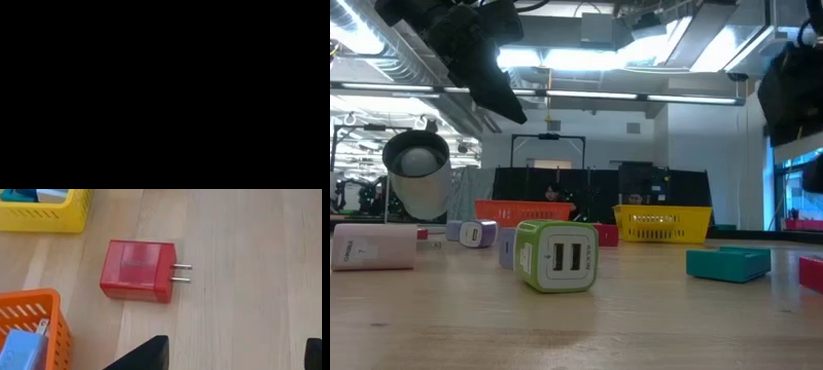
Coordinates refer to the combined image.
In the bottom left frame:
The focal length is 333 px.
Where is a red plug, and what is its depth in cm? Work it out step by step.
Location: (138, 270)
Endpoints: (102, 267), (173, 273)
Apparent size = √((173 - 102)² + (273 - 267)²) = 71 px
Physical size ≈ 5.8 cm
Depth = focal length × physical size / apparent size = 333 × 5.8 / 71 = 27.2 cm
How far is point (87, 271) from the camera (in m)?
0.30
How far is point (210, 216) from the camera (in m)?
0.32
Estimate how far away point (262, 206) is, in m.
0.33
